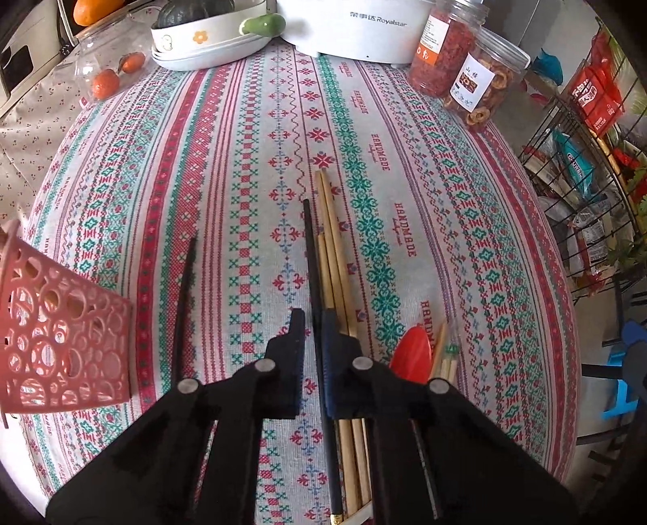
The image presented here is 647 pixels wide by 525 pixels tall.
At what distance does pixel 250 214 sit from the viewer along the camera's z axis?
153 mm

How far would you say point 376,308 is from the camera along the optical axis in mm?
135

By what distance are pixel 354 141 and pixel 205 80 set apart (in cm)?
18.5

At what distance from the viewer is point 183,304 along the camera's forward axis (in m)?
0.128

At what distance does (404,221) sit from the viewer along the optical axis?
159 mm

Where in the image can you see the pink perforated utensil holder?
(61, 343)

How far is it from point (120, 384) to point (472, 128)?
15.00 inches

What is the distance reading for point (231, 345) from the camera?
4.81 inches

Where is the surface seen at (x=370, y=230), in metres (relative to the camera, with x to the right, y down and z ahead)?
(0.036, -0.015, 0.154)

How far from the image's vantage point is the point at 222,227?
0.148 meters

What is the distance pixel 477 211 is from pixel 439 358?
4.78 inches

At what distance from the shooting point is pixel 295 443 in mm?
104

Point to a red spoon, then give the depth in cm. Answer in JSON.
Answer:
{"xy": [413, 355], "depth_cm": 11.7}

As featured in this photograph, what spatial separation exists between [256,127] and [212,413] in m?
0.196

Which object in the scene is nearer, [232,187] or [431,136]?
[232,187]

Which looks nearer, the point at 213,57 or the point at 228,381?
the point at 228,381

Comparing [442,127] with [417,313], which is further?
[442,127]

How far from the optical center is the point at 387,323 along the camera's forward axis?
5.23 inches

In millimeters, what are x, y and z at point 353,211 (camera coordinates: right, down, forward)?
(27, -28, 159)

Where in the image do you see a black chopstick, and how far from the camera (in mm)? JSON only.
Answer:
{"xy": [310, 259], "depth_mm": 143}
